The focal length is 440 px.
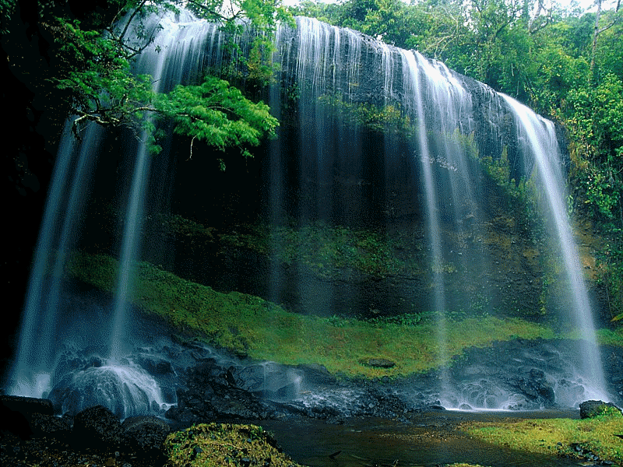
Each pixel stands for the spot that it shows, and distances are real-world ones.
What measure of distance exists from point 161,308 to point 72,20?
729 centimetres

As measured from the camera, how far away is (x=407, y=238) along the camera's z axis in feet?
48.4

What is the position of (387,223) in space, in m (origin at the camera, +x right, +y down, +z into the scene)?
(2.56, -0.33, 14.81)

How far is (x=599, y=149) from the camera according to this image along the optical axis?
15.2 metres

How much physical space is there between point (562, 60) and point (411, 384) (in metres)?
13.4

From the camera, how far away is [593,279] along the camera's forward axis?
14164 millimetres

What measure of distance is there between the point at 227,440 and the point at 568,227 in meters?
14.1

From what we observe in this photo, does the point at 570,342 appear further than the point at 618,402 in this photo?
Yes

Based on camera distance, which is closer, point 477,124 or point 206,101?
point 206,101

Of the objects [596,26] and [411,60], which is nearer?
[411,60]

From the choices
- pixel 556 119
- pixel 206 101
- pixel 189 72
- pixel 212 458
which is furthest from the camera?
pixel 556 119

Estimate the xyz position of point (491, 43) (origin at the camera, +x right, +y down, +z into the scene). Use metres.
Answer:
(7.30, -7.71, 17.86)

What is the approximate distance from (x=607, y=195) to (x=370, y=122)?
8.54m

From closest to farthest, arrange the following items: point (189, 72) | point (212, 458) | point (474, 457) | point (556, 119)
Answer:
point (212, 458) → point (474, 457) → point (189, 72) → point (556, 119)

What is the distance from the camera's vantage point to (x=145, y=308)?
12188 millimetres

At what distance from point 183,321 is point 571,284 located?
12.2 metres

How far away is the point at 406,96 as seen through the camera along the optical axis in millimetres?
13148

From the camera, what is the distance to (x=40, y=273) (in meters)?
12.0

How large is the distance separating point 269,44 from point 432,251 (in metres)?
8.20

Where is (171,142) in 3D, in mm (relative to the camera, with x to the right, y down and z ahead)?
(-4423, -2870, 13891)

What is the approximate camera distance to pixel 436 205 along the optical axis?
48.1 feet

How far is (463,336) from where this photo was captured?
44.3 ft

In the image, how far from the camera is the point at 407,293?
14.4m
